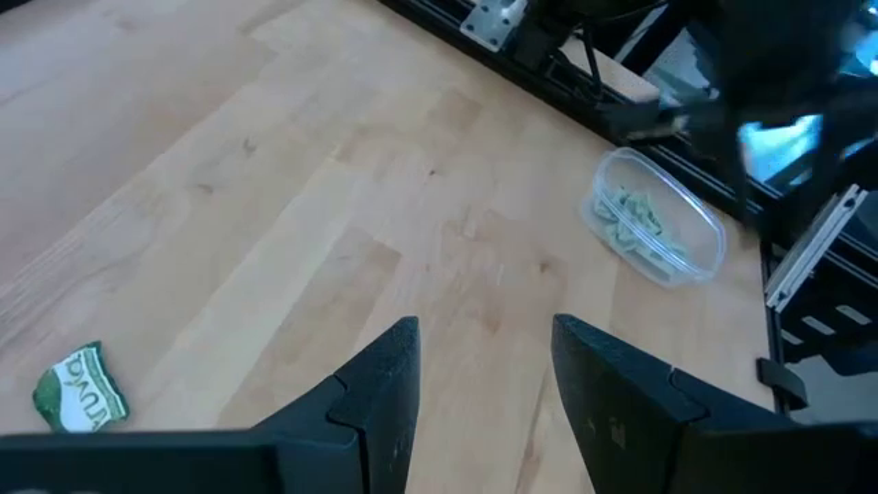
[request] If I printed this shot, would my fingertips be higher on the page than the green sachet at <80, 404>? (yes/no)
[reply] yes
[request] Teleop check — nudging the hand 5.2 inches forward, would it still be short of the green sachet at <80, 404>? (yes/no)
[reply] no
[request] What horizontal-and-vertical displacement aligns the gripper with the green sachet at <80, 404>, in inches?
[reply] left 7.7 inches and down 3.7 inches
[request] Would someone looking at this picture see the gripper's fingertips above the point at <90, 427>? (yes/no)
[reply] yes
